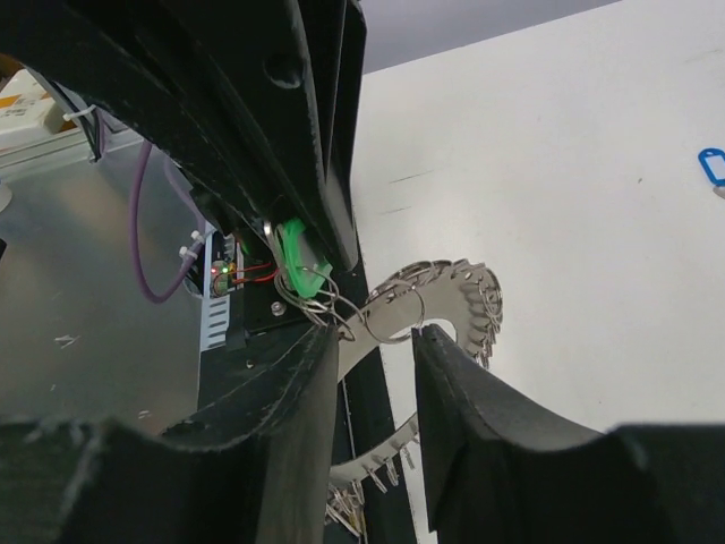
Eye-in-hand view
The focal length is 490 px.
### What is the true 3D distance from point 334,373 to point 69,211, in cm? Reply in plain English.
They're about 62.8 cm apart.

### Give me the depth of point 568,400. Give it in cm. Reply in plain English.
It's about 35.3 cm away.

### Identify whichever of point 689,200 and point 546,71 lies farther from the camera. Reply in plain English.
My answer is point 546,71.

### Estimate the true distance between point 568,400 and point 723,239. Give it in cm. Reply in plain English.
I get 19.7 cm.

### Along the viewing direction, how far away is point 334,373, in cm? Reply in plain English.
The camera is 13.0 cm from point 334,373.

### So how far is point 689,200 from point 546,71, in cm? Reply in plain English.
About 23.4 cm, straight-line.

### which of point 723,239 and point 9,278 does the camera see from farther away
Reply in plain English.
Point 9,278, it's more distant.

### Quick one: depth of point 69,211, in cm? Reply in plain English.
The camera is 63.1 cm from point 69,211.

